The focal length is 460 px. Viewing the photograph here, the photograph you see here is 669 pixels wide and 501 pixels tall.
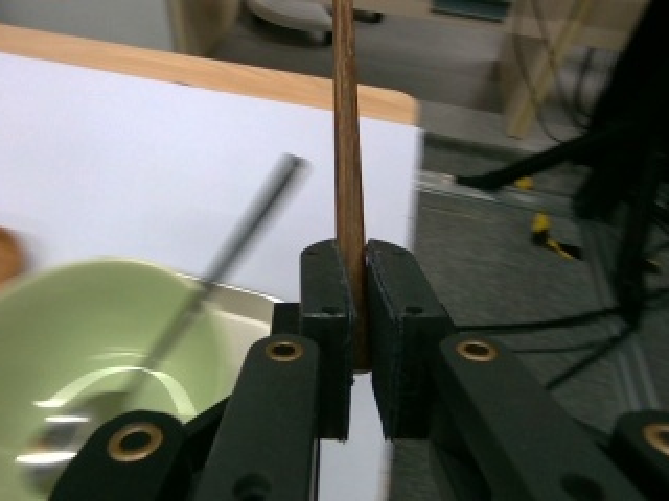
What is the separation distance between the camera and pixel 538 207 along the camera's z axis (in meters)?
1.301

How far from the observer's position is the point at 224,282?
0.937 feet

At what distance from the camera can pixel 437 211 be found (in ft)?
4.125

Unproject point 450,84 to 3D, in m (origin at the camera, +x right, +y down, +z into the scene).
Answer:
(0.432, -0.623, 1.718)

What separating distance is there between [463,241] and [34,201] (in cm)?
103.3

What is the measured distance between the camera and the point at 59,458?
0.637ft

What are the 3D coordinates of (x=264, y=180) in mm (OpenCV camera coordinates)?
(-55, -55, 353)

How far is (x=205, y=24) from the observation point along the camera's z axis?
160.9cm

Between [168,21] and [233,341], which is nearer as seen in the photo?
[233,341]

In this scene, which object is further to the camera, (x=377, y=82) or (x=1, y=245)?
(x=377, y=82)

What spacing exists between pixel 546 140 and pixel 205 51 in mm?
1245

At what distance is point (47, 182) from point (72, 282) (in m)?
0.168

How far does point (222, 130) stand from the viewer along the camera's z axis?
39.1 cm

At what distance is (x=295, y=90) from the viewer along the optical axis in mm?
478

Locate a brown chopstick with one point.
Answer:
[348, 157]

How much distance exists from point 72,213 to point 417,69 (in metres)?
1.688

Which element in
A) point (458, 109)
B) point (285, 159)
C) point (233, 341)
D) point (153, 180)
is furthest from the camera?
point (458, 109)

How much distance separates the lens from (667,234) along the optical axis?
1.290 metres
